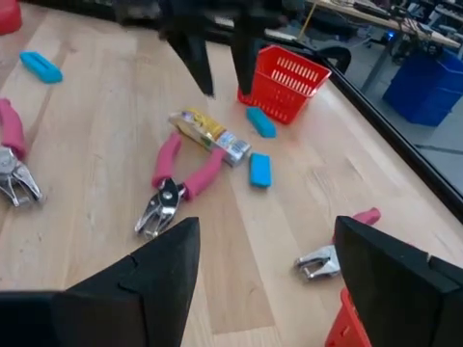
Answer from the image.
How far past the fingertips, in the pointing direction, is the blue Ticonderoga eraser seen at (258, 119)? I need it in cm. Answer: 32.8cm
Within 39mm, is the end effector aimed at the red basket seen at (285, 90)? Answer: no
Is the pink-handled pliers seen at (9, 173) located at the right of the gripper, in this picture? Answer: no
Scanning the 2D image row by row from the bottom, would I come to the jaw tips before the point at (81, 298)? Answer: no
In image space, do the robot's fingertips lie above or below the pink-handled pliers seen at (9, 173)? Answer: below
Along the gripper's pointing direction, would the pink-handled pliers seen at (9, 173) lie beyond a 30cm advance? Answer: no
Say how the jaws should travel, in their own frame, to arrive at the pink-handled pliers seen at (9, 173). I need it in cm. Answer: 18.6cm left / 2.7cm down / 12.8cm forward
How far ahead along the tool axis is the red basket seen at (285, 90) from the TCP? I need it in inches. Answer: 13.1in
